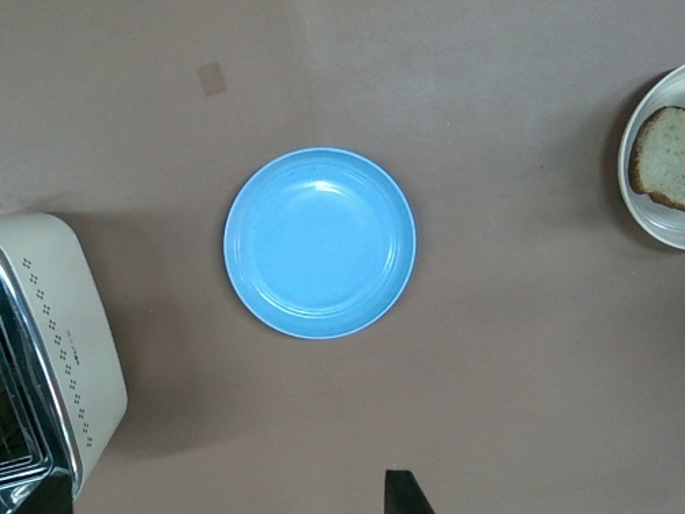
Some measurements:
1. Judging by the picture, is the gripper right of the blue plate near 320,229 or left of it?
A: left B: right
A
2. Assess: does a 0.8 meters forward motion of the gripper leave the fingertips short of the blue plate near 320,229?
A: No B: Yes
A
